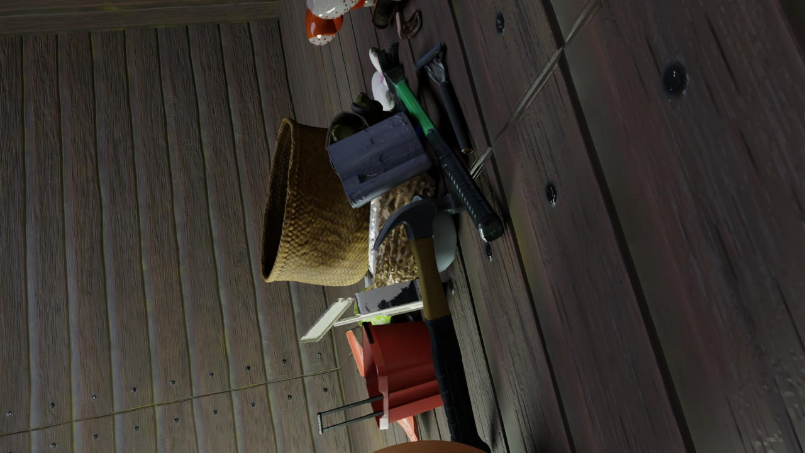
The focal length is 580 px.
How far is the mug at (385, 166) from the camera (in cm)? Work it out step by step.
Edge pixels: (339, 178), (420, 140)
True size ≈ 10.7 cm
Apparent size = sqrt((420 - 339)^2 + (178 - 140)^2) = 89 px
Depth = focal length * true size / apparent size = 580 * 10.7 / 89 = 69.7 cm
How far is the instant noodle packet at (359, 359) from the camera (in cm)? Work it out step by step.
Edge pixels: (346, 334), (418, 439)
True size ≈ 23.9 cm
Apparent size = sqrt((418 - 346)^2 + (439 - 334)^2) = 127 px
Depth = focal length * true size / apparent size = 580 * 23.9 / 127 = 109.1 cm
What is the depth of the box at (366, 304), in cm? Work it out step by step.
Edge pixels: (299, 338), (422, 300)
True size ≈ 17.2 cm
Apparent size = sqrt((422 - 299)^2 + (338 - 300)^2) = 129 px
Depth = focal length * true size / apparent size = 580 * 17.2 / 129 = 77.3 cm
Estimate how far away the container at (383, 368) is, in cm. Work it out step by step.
Edge pixels: (423, 321), (319, 433)
True size ≈ 23.3 cm
Apparent size = sqrt((423 - 319)^2 + (433 - 321)^2) = 153 px
Depth = focal length * true size / apparent size = 580 * 23.3 / 153 = 88.3 cm
